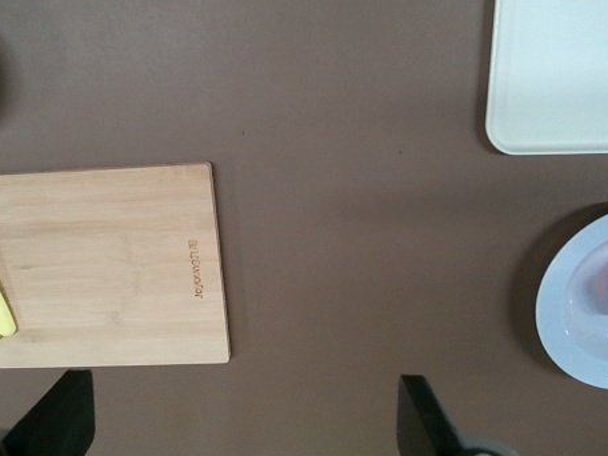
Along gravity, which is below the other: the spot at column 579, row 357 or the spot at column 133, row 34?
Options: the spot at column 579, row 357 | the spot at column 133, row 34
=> the spot at column 133, row 34
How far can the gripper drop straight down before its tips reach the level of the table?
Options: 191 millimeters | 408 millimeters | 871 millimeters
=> 408 millimeters
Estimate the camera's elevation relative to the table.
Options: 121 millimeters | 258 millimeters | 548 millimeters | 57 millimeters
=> 548 millimeters
